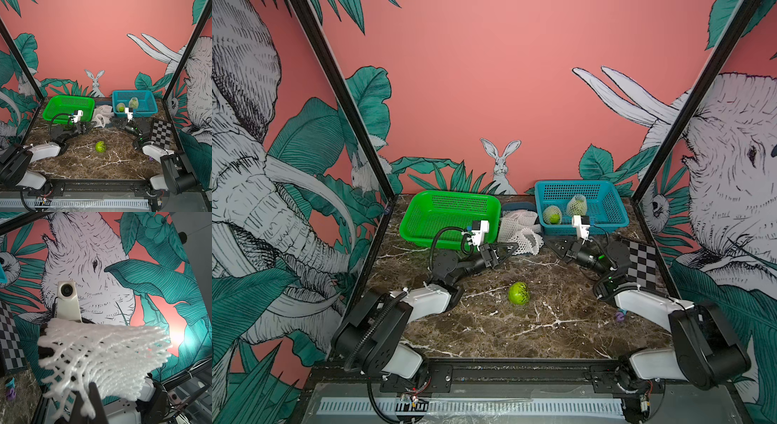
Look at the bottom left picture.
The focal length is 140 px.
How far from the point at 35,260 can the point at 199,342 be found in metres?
0.956

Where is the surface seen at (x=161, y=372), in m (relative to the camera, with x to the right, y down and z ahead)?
(0.290, 0.272, 0.833)

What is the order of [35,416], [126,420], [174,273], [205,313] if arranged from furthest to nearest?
[205,313], [174,273], [35,416], [126,420]

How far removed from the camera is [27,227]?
0.625 metres

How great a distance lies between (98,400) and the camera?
78mm

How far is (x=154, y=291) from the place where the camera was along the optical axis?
0.772m

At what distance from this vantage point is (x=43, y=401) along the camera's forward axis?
608 mm

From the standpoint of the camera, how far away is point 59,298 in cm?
22.0

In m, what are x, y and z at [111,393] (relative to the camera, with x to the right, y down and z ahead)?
(0.003, 0.052, 0.110)

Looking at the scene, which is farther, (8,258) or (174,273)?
(174,273)

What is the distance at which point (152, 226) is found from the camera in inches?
29.33

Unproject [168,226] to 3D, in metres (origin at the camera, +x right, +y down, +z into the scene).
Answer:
(0.319, -0.449, 0.761)

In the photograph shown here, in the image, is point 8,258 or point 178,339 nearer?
point 8,258

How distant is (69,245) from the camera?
2.205 ft

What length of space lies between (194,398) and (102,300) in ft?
1.846

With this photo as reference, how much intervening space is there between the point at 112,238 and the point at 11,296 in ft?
1.872

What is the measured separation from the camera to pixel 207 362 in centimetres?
86.3

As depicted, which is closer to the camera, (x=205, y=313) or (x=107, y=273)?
(x=107, y=273)

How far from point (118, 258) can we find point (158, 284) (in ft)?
0.808

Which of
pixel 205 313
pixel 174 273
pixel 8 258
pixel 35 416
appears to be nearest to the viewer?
pixel 35 416

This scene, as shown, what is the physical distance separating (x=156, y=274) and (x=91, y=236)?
0.381 m

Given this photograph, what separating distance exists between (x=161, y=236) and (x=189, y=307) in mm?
379

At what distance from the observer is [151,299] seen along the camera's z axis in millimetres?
773
